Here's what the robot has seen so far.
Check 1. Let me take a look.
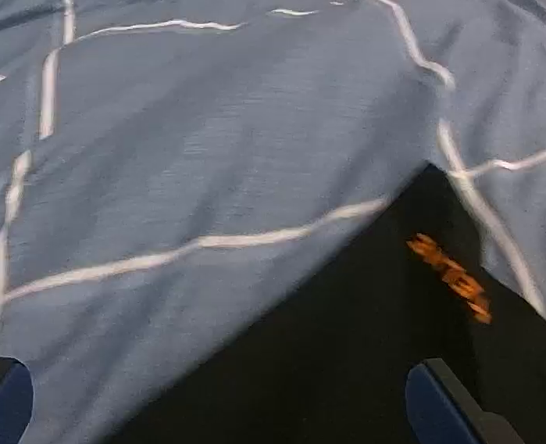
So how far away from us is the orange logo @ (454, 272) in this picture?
Roughly 25.5 centimeters from the viewpoint.

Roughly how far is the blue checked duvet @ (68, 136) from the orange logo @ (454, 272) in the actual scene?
Around 26.4 centimeters.

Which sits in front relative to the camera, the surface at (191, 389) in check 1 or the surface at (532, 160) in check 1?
It's the surface at (191, 389) in check 1.

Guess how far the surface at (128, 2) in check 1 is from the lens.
The camera is 48.0 centimeters from the surface at (128, 2) in check 1.

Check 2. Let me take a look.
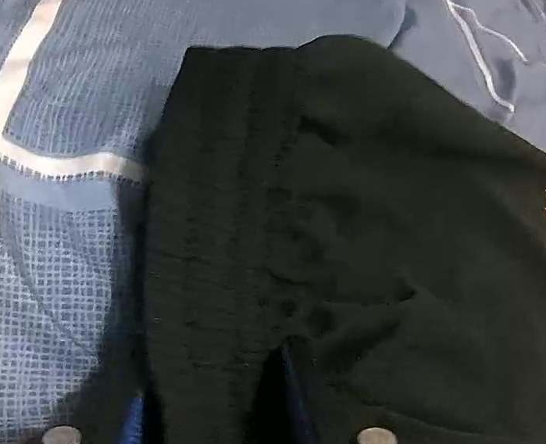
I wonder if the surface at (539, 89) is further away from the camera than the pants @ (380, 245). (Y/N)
Y

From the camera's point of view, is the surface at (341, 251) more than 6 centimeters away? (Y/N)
Y

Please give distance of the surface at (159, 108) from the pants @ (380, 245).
Roughly 8.5 centimeters in a straight line.

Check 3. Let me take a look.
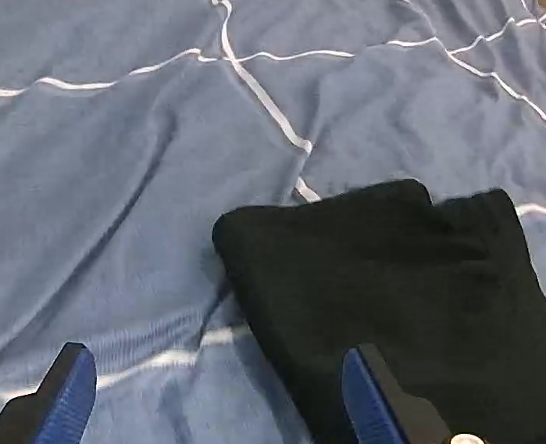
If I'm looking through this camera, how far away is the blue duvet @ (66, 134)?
Approximately 33.6 centimeters.

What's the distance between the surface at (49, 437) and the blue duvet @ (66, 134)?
Somewhere around 30.3 centimeters.

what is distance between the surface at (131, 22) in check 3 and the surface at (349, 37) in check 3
Estimated: 26.2 centimeters.

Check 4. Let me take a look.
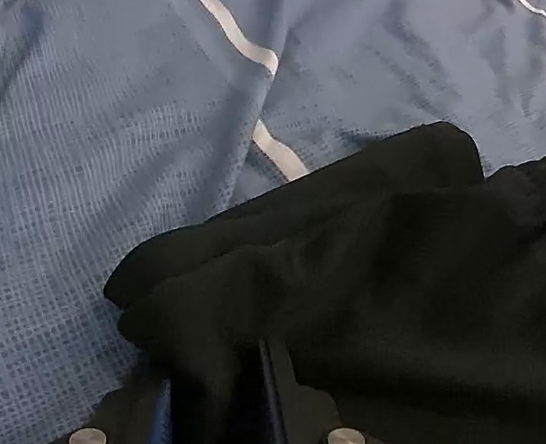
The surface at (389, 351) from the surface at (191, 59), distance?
Estimated: 14.7 centimeters.

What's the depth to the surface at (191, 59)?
Its depth is about 19.8 centimeters.

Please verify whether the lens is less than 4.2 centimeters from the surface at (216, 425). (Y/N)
N

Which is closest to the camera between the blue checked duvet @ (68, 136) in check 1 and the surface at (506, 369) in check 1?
Going with the surface at (506, 369) in check 1.

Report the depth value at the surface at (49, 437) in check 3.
Close to 7.7 centimeters.

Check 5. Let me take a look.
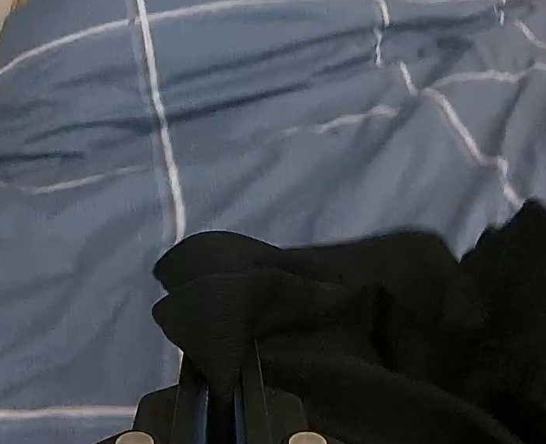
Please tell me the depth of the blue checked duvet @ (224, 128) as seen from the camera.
The blue checked duvet @ (224, 128) sits about 56.7 centimeters away.

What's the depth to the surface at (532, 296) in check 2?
It's about 19.6 centimeters away.

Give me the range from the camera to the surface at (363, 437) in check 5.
Its depth is about 12.1 centimeters.

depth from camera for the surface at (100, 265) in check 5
I'd say 42.7 centimeters.

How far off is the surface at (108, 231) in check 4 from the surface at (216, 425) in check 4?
The distance is about 7.0 centimeters.

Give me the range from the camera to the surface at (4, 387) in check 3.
Approximately 17.6 centimeters.

